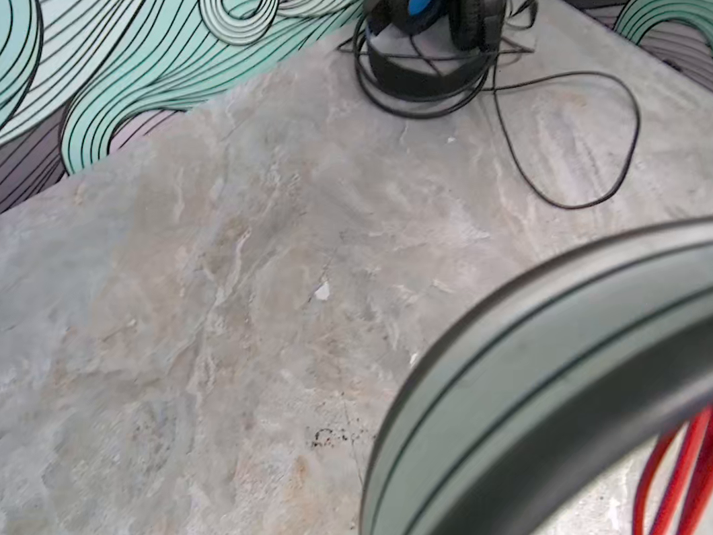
Input: What's the depth of the point at [242, 185] in this frame? Reply in plain English.
Output: About 543 mm.
Input: How far off is the point at [212, 25] from whoever took this picture? Reply in plain English.
Output: Roughly 594 mm from the viewpoint.
Input: Determine the distance from the point at [242, 185] to the point at [503, 245]. Reply in plain English.
Output: My estimate is 304 mm.
Input: Which is farther from the spot the photo was taken from, the point at [503, 245] or the point at [399, 142]? Reply in plain English.
Output: The point at [399, 142].
Input: Please estimate how far the point at [307, 262] lies from the point at [399, 142]. Reply in plain English.
Output: Roughly 193 mm.
Input: How far off is the point at [278, 256] from whoever took this picture? Reply in plain English.
Output: It's 490 mm away.
